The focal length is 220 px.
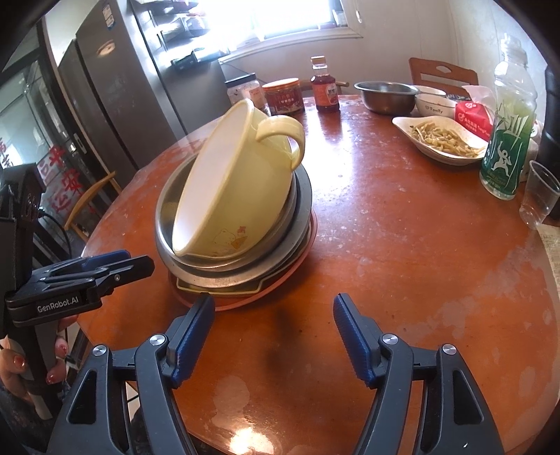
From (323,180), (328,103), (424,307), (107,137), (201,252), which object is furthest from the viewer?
(107,137)

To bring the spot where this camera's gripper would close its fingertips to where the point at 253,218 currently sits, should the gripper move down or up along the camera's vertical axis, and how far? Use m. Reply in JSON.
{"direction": "up", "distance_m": 0.047}

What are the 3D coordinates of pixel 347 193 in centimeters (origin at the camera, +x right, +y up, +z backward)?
(8.6, 5.6, -24.9)

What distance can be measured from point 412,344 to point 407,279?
5.7cm

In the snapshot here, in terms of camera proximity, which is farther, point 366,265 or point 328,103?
point 328,103

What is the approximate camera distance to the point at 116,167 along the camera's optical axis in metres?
1.203

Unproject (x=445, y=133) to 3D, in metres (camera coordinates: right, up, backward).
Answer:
(0.310, 0.193, -0.269)

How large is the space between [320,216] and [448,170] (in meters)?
0.219

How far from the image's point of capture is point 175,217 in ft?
0.576

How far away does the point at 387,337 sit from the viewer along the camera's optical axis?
0.244 ft

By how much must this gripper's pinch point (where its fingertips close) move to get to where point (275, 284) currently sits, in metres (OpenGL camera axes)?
(-0.002, 0.003, -0.033)

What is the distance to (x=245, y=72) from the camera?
3.635 ft

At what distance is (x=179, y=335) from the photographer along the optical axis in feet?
0.251

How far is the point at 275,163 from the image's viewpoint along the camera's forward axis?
0.104 meters

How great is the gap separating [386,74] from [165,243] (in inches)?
56.51

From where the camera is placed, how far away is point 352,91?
104.3 cm

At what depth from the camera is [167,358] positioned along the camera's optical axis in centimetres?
6.6

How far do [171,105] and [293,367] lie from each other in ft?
3.704

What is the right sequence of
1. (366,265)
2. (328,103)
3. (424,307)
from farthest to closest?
(328,103), (366,265), (424,307)

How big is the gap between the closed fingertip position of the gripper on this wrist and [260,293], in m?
0.033

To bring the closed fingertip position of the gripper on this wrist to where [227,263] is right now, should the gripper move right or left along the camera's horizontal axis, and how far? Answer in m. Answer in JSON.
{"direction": "left", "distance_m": 0.033}

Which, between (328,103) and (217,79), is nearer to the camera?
(328,103)

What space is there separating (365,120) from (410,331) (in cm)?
43.0

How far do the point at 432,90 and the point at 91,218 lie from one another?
2175mm

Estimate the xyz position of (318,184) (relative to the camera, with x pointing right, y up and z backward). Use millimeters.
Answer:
(55, 72, -274)

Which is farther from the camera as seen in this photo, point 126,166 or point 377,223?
point 126,166

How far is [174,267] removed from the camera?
16.1 cm
